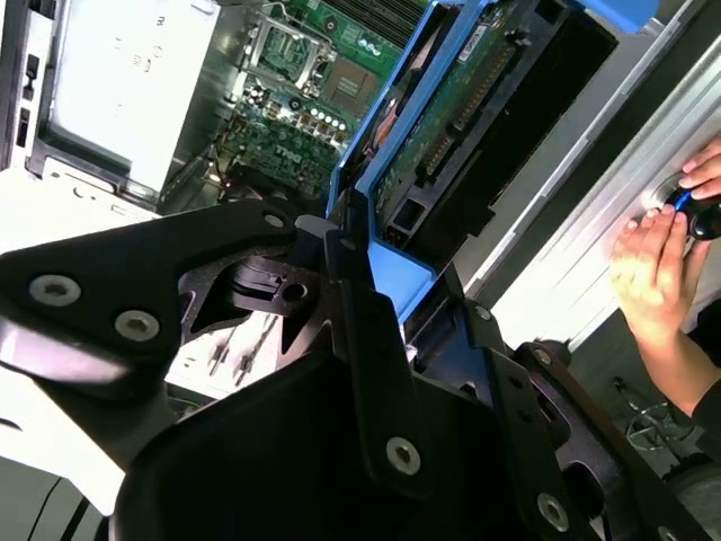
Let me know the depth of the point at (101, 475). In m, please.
0.063 m
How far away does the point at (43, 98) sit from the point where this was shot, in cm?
27.0 cm
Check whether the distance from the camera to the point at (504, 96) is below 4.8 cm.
No
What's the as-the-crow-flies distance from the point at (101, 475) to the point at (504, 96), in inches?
4.8 in
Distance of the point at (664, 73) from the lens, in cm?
26.1 cm
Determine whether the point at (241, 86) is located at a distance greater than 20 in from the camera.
No
